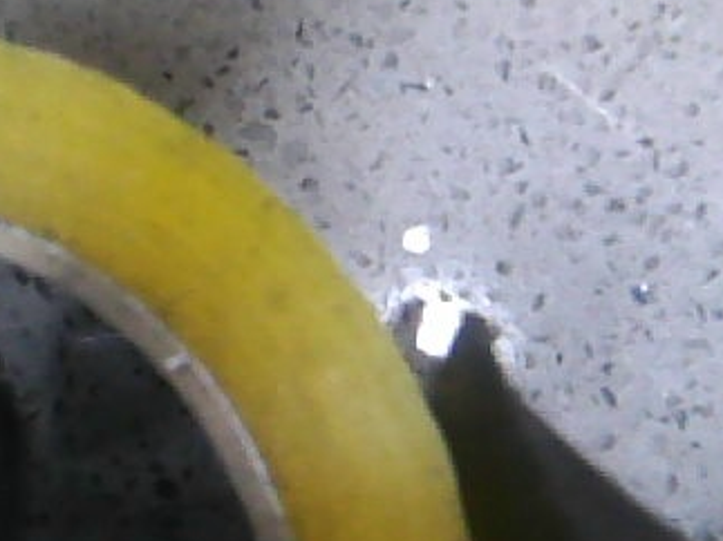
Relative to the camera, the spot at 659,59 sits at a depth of 15 centimetres.
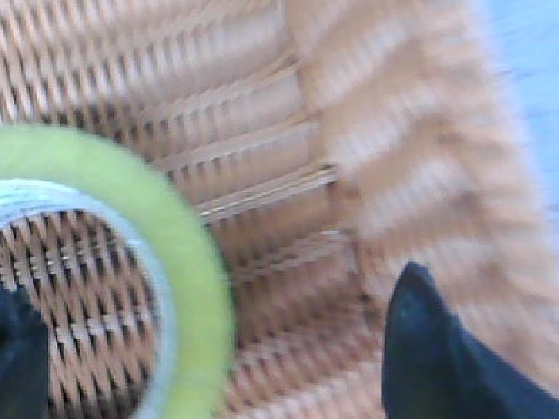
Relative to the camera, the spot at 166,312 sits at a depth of 18 centimetres.
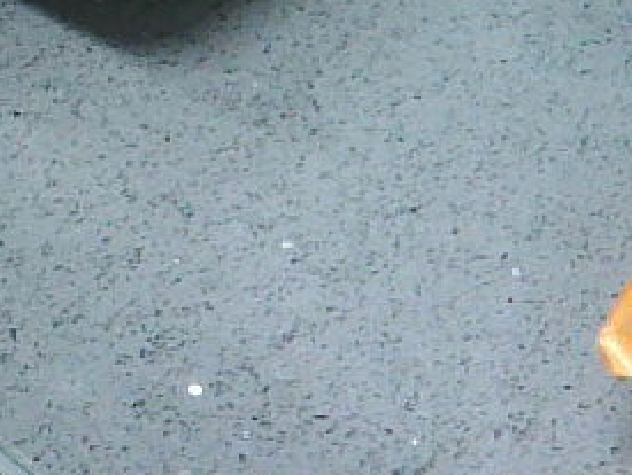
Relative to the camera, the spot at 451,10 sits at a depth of 46 centimetres.
